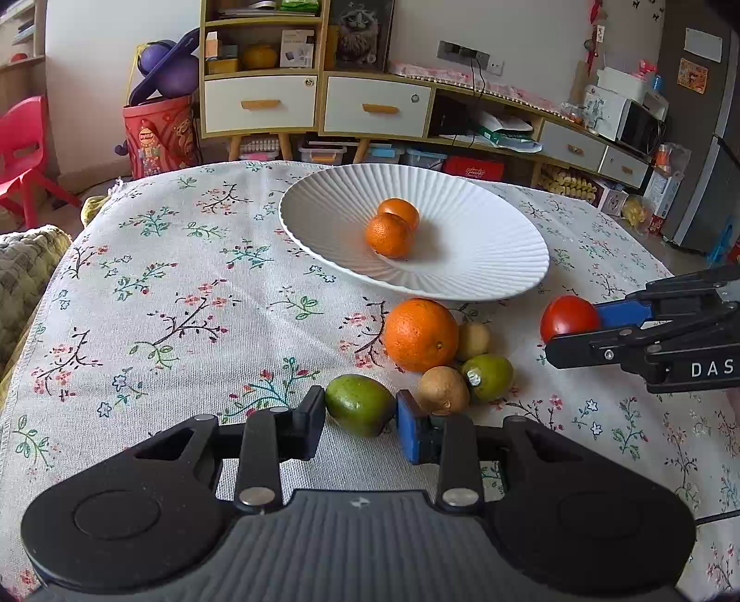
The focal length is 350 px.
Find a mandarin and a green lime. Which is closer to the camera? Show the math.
Mandarin: at (422, 335), depth ≈ 17.2 cm
Green lime: at (358, 402), depth ≈ 14.2 cm
Depths: 14.2 < 17.2
Closer to the camera: green lime
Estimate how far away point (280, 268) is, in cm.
24.1
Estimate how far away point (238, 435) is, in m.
0.095
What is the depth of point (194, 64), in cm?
77.4
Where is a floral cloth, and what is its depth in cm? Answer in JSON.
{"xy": [183, 306], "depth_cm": 20.3}
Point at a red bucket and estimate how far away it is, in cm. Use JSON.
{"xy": [160, 139], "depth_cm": 87.5}
